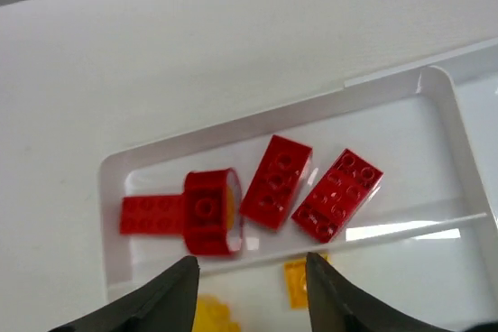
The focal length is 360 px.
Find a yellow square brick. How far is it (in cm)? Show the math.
Position in the image: (295, 274)
Edges: (294, 260), (296, 308)
Size in the image = √((296 − 294)² + (308 − 260)²) = 48 px
True size ≈ 3.1 cm
Depth = focal length × true size ÷ size in the image = 360 × 3.1 ÷ 48 = 23.2 cm
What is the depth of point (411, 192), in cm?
25.1
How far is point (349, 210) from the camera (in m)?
0.241
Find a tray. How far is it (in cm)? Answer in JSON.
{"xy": [449, 244], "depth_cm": 23.9}
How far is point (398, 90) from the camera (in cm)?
25.0
